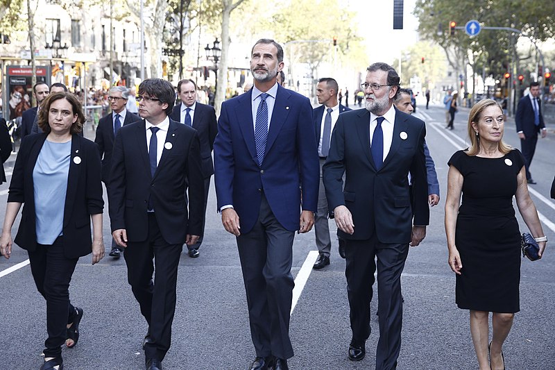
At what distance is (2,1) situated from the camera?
27781 millimetres

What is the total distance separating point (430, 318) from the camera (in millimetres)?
6609

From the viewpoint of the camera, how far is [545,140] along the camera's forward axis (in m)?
30.9

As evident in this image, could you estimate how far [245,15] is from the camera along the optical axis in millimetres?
71688

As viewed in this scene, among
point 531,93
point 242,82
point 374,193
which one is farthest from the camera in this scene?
point 242,82

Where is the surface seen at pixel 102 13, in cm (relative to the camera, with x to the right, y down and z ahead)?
(-1330, -1301, 6562)

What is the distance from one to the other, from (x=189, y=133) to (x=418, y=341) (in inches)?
83.9

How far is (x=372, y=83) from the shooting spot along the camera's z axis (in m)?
5.27

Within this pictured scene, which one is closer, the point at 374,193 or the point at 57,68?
the point at 374,193

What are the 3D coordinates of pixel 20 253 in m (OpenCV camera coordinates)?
(-2.79, 0.74, 9.37)

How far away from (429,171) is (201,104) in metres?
3.28

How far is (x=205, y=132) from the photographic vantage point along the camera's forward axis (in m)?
9.70

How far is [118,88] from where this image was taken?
9336 mm

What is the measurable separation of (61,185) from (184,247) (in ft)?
15.0

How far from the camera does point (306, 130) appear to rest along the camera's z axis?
529 cm

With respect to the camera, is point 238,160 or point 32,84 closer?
point 238,160

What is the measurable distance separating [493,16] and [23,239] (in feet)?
155

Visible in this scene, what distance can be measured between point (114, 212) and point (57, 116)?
0.68m

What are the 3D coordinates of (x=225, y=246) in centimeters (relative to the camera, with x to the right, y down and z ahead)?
(-59, 69, 982)

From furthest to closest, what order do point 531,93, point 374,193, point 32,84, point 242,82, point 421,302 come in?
point 242,82 > point 32,84 > point 531,93 > point 421,302 > point 374,193

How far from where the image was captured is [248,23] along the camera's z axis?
6806cm

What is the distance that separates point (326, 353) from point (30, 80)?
70.1 feet

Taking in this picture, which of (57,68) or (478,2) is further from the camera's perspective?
(478,2)
